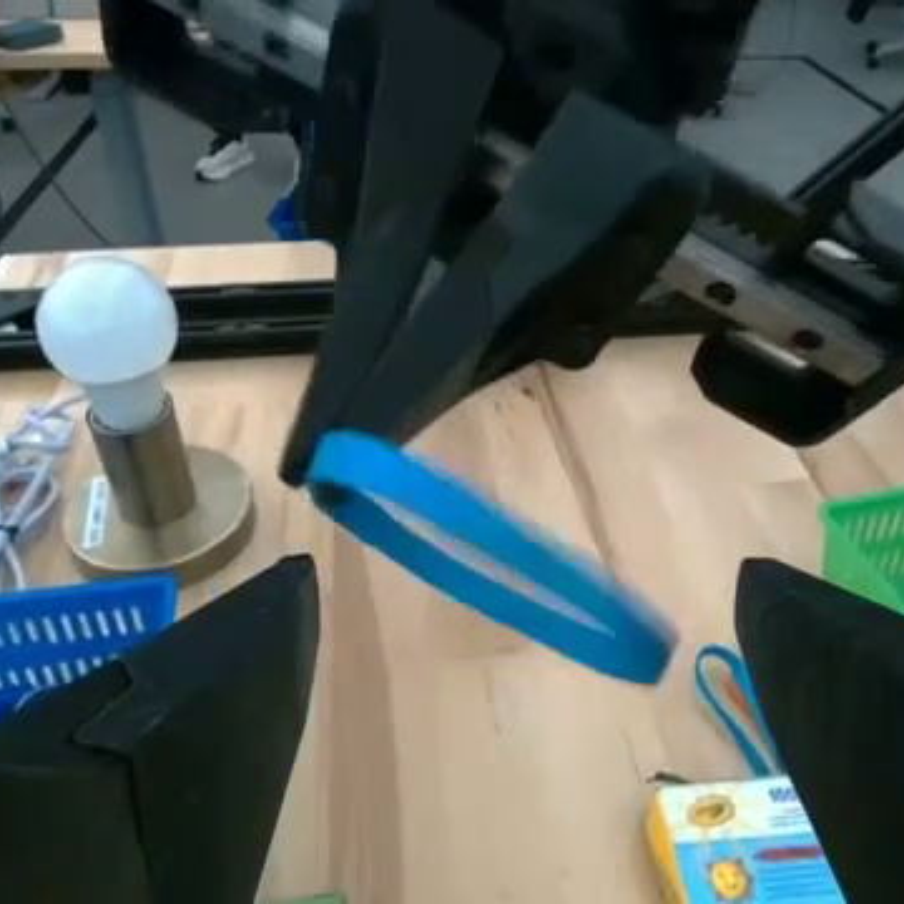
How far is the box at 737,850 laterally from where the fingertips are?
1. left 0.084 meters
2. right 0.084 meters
2. right 0.084 meters
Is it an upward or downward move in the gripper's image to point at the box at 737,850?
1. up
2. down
2. down
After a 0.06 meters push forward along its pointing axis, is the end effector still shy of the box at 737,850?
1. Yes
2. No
1. Yes
